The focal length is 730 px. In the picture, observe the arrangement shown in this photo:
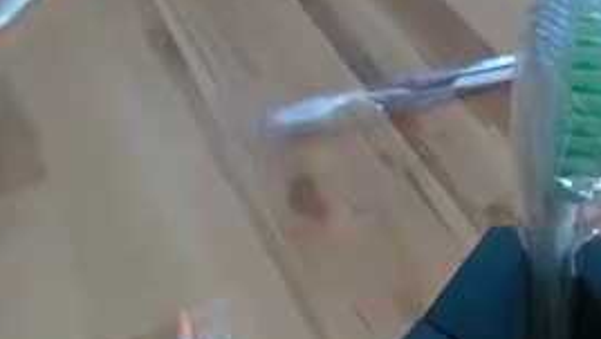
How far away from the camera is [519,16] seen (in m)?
0.476

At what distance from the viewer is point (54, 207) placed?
43.2cm

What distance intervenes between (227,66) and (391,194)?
0.519 ft

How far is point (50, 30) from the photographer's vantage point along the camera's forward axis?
55.0 centimetres

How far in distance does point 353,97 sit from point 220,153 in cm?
8.2

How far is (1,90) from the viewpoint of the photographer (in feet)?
1.680

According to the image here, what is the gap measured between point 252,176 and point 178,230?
0.157 feet

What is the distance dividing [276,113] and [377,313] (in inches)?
6.07

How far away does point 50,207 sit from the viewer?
432 millimetres

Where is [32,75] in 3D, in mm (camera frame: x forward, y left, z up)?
(518, 167, 62)

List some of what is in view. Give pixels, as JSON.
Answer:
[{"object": "clear-wrapped green toothbrush", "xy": [599, 86]}]

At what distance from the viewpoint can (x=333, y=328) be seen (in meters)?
0.344

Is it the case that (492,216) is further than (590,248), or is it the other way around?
(492,216)

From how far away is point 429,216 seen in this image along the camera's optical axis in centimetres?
37.6

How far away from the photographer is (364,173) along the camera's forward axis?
0.405m

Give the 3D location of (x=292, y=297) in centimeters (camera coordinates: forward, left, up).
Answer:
(36.0, 0.2, -6.1)

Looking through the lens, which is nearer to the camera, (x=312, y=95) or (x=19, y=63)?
(x=312, y=95)

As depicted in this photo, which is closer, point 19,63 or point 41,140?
point 41,140
